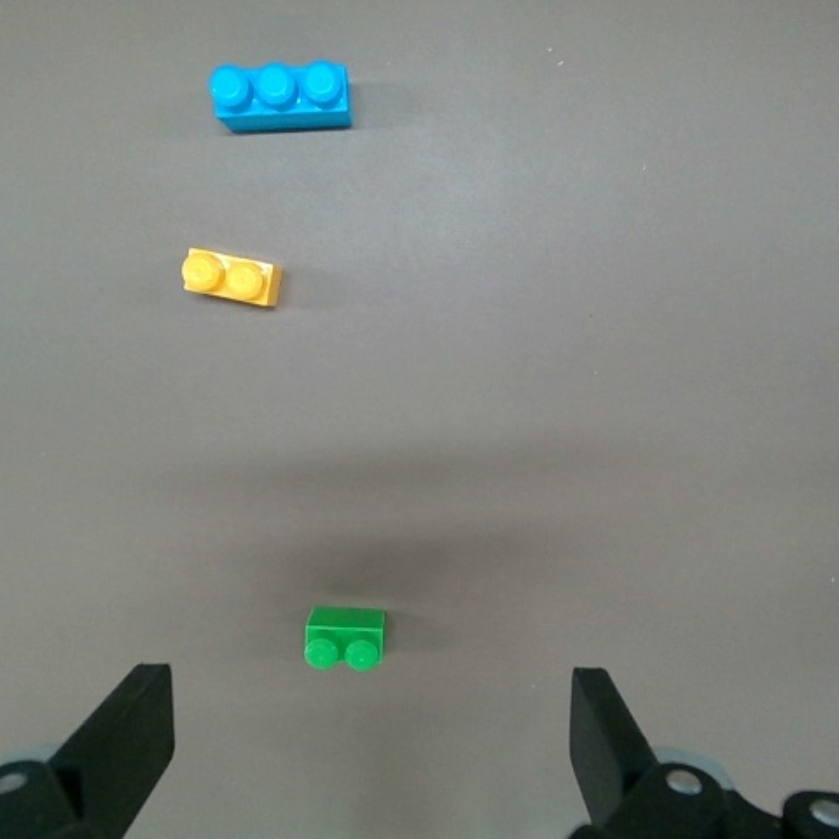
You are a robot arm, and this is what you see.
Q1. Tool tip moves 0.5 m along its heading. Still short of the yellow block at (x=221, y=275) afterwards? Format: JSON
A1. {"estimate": false}

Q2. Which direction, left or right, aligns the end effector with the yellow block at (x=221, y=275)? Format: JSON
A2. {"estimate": "left"}

